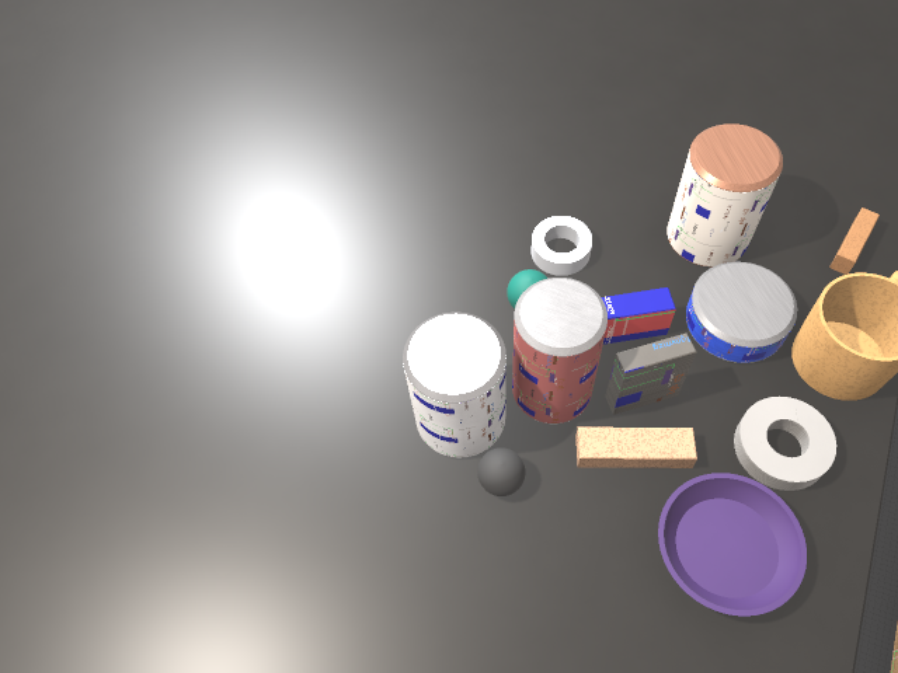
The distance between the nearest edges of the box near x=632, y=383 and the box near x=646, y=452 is 1.9 cm.
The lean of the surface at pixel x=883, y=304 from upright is 1°.
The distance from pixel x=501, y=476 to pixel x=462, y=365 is 9.6 cm.
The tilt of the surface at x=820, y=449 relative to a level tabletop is 0°.
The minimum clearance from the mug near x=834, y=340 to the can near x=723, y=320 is 0.7 cm.
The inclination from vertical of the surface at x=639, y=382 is 0°.
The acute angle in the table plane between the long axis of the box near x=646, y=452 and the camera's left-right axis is 2°.
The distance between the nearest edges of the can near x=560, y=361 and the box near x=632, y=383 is 1.1 cm.
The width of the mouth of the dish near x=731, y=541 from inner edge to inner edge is 9.6 cm.
